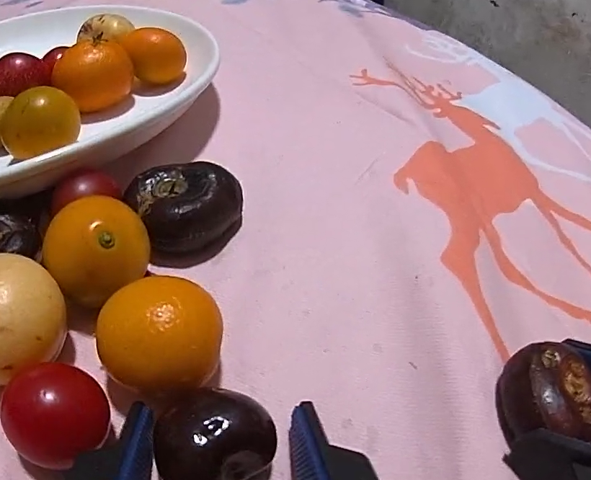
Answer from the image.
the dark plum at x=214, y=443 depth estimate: 9.5cm
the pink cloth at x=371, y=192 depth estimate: 20.8cm
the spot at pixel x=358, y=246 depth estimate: 18.2cm
